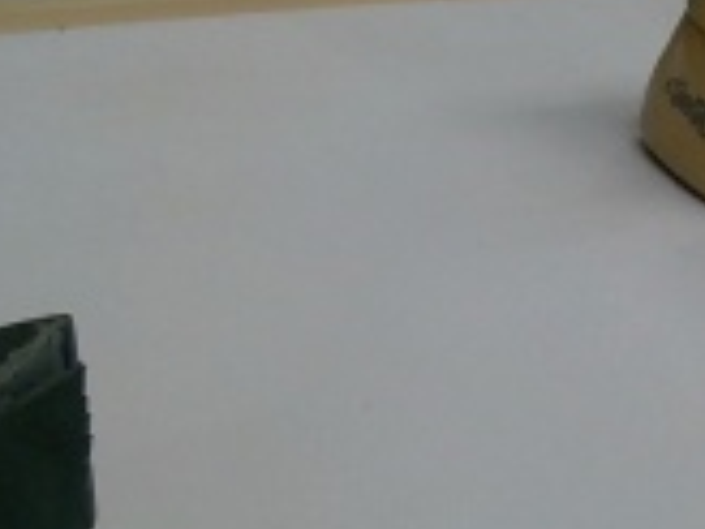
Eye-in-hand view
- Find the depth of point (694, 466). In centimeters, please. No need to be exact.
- Approx. 23 cm
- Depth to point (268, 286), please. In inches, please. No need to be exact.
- Approx. 11 in
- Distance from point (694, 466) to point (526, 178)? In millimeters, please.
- Approx. 145 mm
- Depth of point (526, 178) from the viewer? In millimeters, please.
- Approx. 348 mm
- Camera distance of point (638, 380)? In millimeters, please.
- Approx. 259 mm
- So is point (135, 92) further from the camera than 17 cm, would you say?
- Yes
